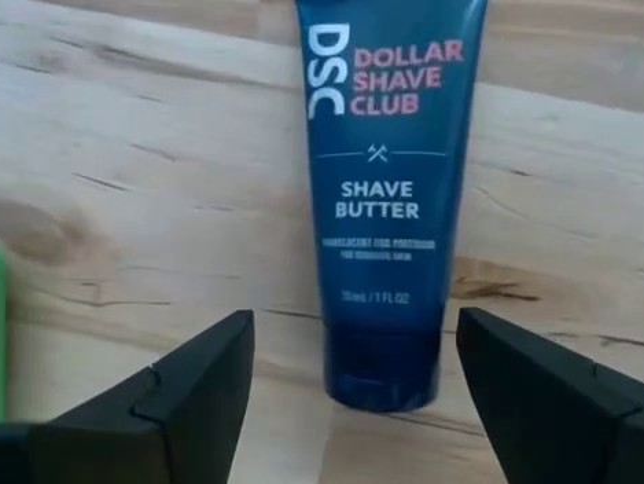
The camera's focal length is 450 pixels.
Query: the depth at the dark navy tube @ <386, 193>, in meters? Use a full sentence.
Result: The distance from the camera to the dark navy tube @ <386, 193> is 0.102 meters.
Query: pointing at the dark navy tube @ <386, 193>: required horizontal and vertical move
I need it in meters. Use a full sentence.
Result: Relative to where the gripper currently aims, the dark navy tube @ <386, 193> lies 0.004 meters right and 0.032 meters up.
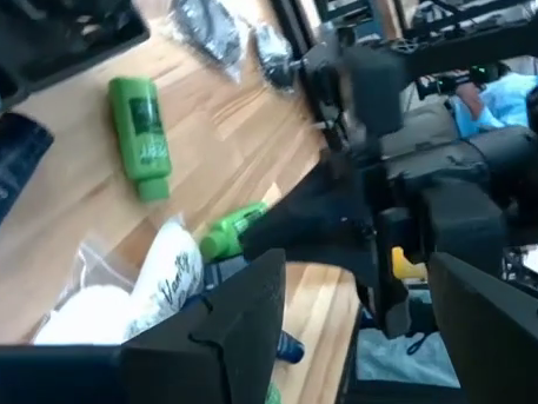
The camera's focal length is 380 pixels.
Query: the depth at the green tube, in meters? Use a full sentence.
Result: The distance from the camera to the green tube is 0.305 meters.
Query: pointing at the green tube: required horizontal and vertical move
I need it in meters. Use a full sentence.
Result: Relative to where the gripper currently aims, the green tube lies 0.156 meters left and 0.006 meters up.
